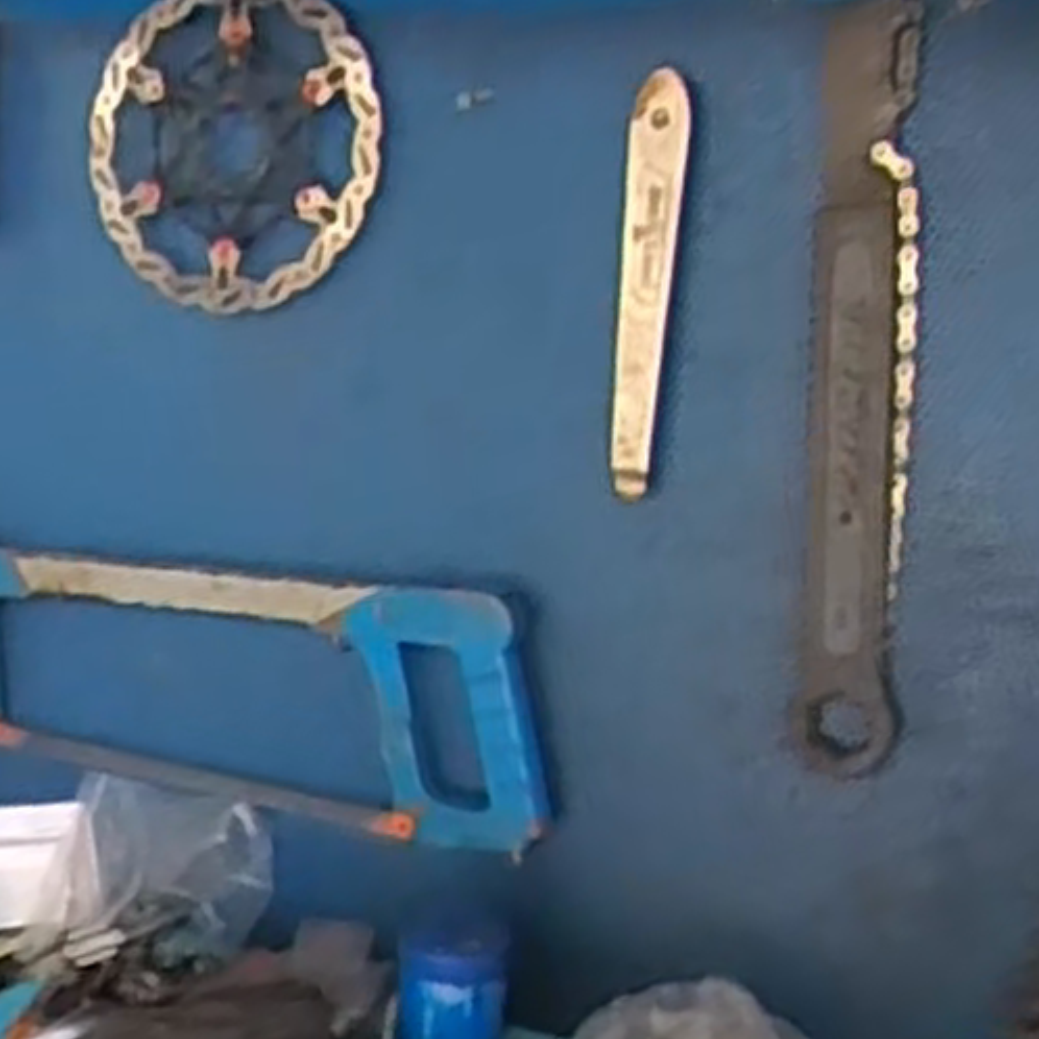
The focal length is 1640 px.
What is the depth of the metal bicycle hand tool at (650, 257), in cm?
78.2
